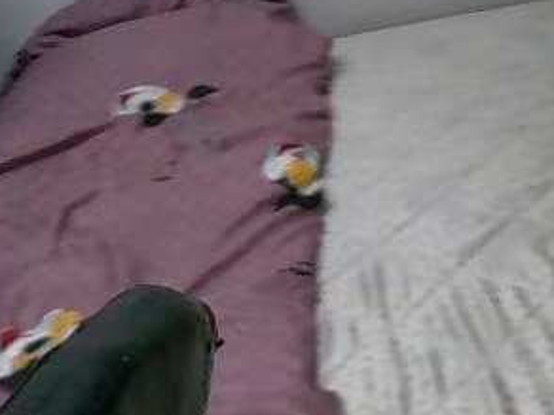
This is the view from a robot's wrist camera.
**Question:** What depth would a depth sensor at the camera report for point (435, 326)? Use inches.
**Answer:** approximately 24.3 in

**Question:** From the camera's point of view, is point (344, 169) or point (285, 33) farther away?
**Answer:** point (285, 33)

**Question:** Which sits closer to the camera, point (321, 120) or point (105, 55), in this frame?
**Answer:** point (321, 120)

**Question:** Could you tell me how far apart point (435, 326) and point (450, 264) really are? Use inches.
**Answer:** approximately 3.5 in

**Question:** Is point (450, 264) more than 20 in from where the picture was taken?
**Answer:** yes

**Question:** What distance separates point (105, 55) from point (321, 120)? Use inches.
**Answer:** approximately 14.7 in

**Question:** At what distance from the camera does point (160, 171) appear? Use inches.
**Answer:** approximately 36.3 in

